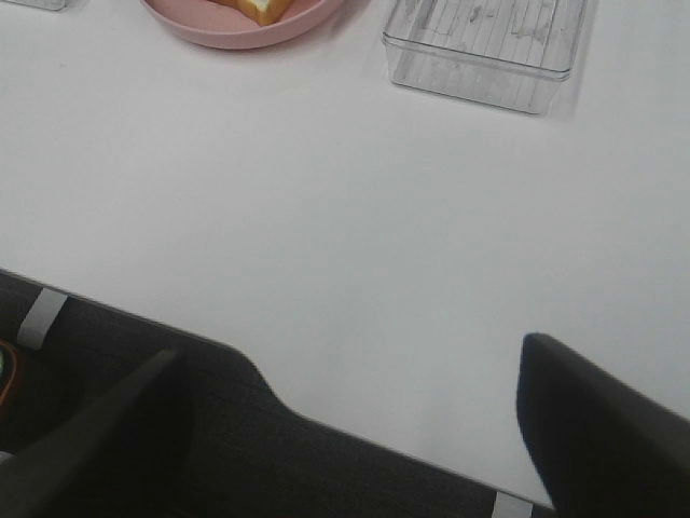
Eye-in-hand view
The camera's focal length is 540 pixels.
tool tip to the pink plate at pixel column 202, row 22: 41.9cm.
